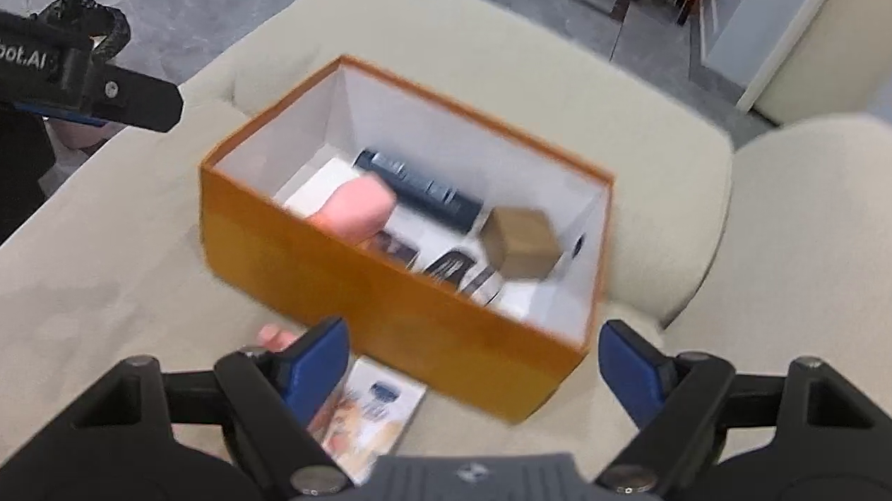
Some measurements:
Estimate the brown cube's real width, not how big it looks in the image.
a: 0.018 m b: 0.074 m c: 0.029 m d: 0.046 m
b: 0.074 m
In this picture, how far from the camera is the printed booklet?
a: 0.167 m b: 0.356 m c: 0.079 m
b: 0.356 m
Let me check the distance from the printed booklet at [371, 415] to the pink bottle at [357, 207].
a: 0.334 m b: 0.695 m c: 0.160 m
c: 0.160 m
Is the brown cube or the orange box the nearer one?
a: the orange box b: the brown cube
a: the orange box
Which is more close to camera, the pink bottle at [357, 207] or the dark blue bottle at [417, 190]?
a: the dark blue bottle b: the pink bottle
b: the pink bottle
